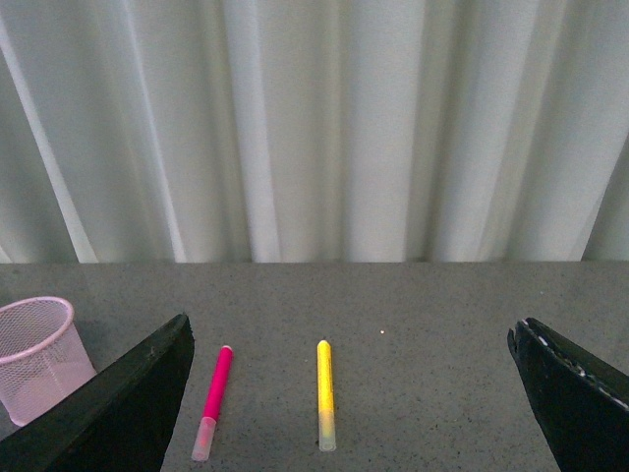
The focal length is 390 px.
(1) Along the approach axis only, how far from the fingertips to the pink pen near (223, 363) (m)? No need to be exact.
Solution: approximately 0.24 metres
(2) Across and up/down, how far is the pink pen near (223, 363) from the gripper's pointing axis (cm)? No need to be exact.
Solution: left by 11 centimetres, down by 27 centimetres
